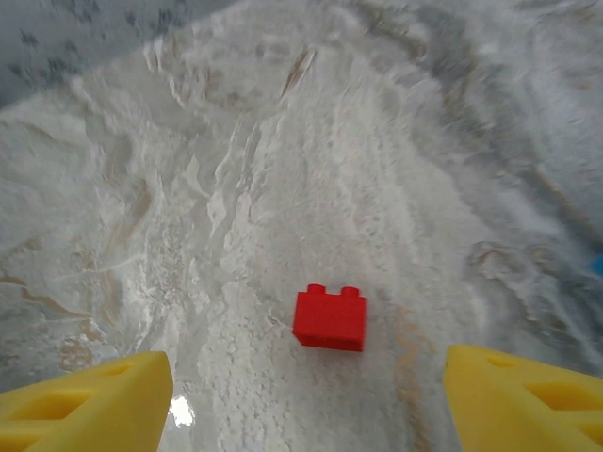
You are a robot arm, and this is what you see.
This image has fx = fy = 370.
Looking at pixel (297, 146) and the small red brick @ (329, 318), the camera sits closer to the small red brick @ (329, 318).
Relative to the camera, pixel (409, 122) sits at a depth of 24.3 cm.
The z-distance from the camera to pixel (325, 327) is 16.0 cm.
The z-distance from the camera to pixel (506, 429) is 6.7 cm.
